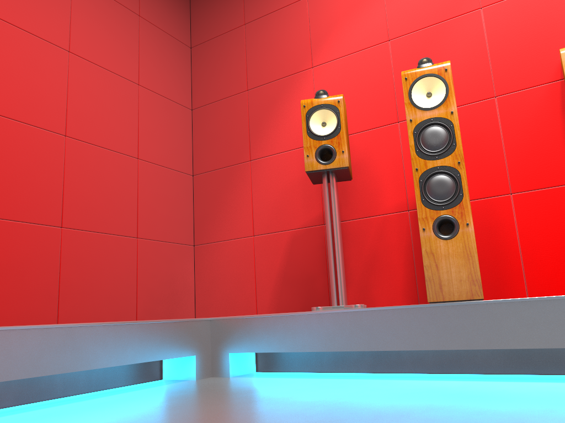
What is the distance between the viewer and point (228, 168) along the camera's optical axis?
10.8ft

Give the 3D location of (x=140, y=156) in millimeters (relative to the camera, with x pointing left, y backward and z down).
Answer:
(885, -3061, -343)

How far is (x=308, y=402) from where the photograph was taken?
1.35 metres

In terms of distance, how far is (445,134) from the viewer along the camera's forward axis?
199 cm

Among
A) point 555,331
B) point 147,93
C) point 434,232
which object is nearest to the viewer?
point 555,331

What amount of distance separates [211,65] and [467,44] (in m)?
1.78

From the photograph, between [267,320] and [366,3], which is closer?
[267,320]

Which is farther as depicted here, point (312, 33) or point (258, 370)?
point (312, 33)

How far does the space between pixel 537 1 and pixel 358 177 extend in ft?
4.02

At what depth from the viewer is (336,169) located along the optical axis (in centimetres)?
225

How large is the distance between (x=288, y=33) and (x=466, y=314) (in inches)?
88.7

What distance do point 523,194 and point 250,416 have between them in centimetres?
173

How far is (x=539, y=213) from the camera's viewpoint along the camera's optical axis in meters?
2.25

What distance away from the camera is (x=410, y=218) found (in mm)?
2570

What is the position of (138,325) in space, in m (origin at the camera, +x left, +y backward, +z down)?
(0.54, -1.82, 0.43)

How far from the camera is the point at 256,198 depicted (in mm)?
3124

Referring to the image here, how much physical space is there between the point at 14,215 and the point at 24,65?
78 centimetres

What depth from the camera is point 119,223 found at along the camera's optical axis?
9.29 feet

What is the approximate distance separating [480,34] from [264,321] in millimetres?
1822

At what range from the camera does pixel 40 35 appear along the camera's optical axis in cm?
259

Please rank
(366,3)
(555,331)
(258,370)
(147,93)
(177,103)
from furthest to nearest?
1. (177,103)
2. (147,93)
3. (366,3)
4. (258,370)
5. (555,331)

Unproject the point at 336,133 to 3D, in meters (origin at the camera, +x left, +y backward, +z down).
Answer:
(-0.25, -2.28, -0.37)

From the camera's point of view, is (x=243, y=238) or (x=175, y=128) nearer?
(x=243, y=238)
